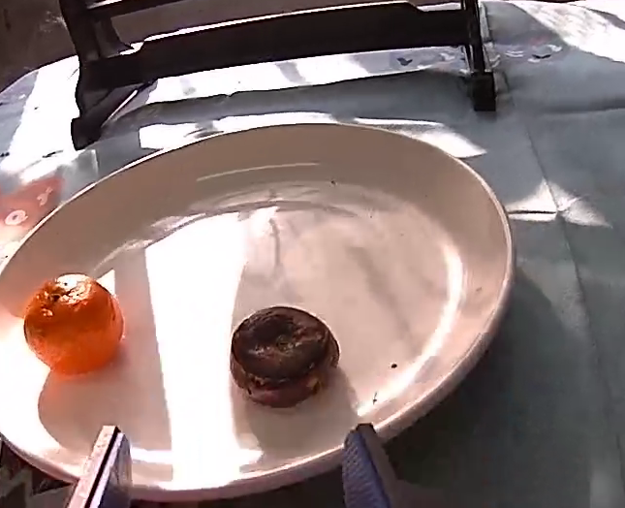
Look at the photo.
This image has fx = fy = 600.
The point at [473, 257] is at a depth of 26.6 centimeters.
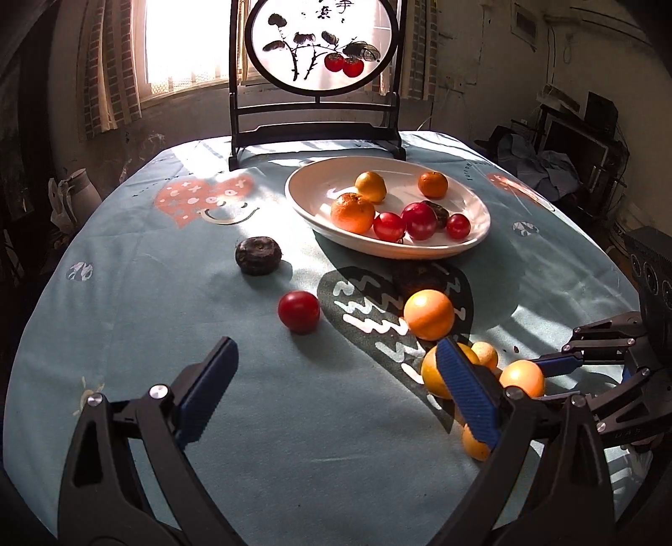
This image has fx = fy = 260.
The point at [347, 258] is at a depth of 24.9 centimeters.
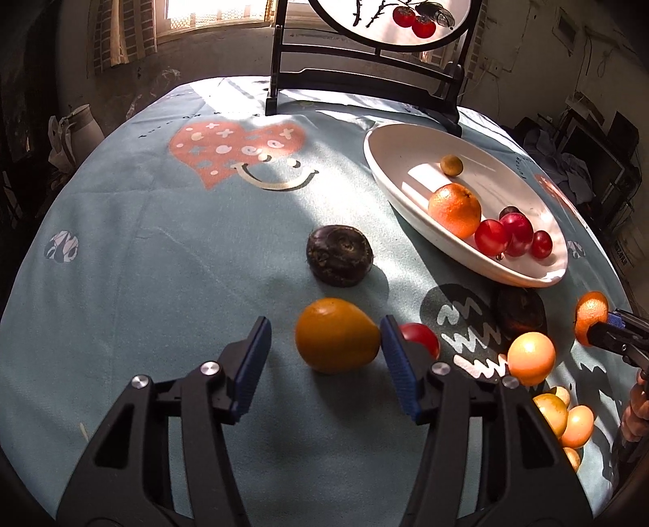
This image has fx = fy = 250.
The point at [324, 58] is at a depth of 75.6 centimeters.
